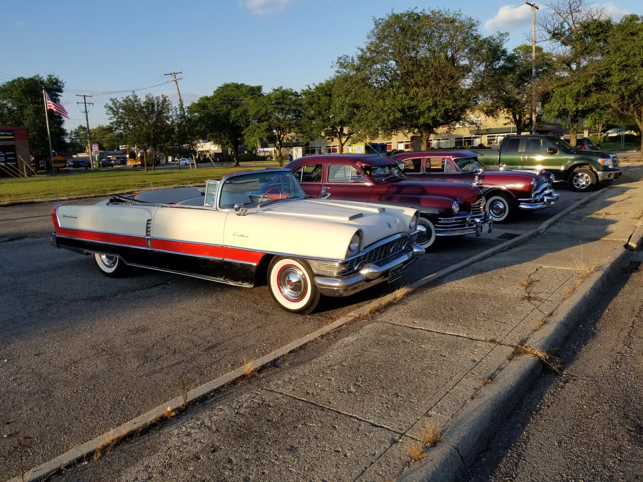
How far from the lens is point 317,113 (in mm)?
56594

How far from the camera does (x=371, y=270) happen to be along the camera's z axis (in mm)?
4883

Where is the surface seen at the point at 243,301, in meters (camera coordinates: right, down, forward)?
(-0.90, 0.70, 5.74)

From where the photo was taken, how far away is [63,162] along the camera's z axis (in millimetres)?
57188

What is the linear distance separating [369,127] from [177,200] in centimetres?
2693

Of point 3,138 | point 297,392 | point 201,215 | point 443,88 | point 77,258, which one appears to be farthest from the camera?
point 3,138

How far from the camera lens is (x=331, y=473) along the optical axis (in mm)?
2543

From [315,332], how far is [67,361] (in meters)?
2.11

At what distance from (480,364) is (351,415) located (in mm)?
1199

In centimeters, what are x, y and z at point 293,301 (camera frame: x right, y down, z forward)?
(-29, 62, 516)

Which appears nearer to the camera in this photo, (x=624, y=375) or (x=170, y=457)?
(x=170, y=457)

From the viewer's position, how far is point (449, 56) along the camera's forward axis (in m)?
30.7

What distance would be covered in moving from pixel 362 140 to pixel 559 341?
34.4m

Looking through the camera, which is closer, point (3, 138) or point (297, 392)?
point (297, 392)

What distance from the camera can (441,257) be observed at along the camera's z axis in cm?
780

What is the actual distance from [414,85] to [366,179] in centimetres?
2467

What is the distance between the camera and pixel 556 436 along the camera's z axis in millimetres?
3029

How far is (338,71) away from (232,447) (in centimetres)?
3360

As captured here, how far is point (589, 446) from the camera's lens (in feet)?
9.53

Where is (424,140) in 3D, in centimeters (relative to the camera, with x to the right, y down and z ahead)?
(701, -689, 3406)

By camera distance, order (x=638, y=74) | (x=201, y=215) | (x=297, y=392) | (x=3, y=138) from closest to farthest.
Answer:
(x=297, y=392)
(x=201, y=215)
(x=638, y=74)
(x=3, y=138)

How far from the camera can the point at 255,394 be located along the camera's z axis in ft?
11.2
